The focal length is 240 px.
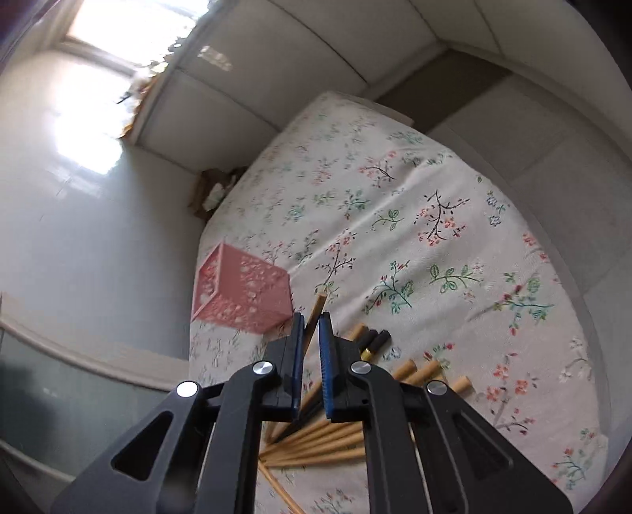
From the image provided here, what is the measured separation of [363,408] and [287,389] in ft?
0.079

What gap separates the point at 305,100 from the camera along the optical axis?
0.787 metres

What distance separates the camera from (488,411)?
0.332 ft

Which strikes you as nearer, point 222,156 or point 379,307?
point 379,307

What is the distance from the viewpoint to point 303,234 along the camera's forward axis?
323mm

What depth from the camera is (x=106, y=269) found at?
514 millimetres

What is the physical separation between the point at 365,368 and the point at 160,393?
52.7cm

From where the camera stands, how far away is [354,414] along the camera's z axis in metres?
0.061

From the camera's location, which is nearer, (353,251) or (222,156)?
(353,251)

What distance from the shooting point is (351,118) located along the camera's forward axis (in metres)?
0.335

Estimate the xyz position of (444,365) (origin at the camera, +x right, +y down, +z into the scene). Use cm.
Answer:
(9.2, 7.1, 13.9)

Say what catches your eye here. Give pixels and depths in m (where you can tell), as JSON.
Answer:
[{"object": "pale floor", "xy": [79, 198]}, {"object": "pink perforated basket", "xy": [241, 295], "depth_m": 0.238}, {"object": "cardboard box", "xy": [209, 194]}]

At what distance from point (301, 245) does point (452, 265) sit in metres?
0.199

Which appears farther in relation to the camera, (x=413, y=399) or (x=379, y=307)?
(x=379, y=307)

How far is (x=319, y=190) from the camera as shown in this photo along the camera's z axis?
331 millimetres

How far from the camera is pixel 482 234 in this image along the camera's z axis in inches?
5.79

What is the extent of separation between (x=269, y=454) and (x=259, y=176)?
512 millimetres

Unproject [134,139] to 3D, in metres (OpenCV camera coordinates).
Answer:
(-0.758, -0.525, 0.737)
